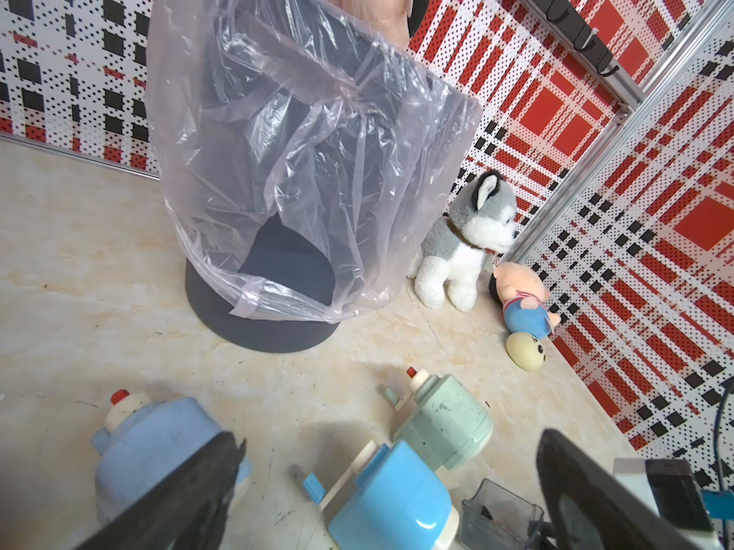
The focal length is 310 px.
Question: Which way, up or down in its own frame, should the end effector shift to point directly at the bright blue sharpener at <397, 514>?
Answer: Go down.

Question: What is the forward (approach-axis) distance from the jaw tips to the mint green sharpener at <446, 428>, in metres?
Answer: Around 0.130 m forward.

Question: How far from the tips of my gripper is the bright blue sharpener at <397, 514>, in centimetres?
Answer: approx 14.9 cm

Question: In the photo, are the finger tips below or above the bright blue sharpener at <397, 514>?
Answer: In the photo, the finger tips are above the bright blue sharpener at <397, 514>.

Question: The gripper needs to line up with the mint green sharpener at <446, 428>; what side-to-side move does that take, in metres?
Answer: 0.056 m to the right or so.

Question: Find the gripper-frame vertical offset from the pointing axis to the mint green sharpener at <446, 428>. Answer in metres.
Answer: You'd move 0.160 m down.

